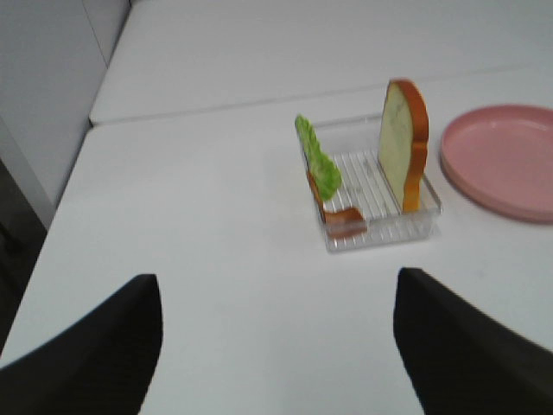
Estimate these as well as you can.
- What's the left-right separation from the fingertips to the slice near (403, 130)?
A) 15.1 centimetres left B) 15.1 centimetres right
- B
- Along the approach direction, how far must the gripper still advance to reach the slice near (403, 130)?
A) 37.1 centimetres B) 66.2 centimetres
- A
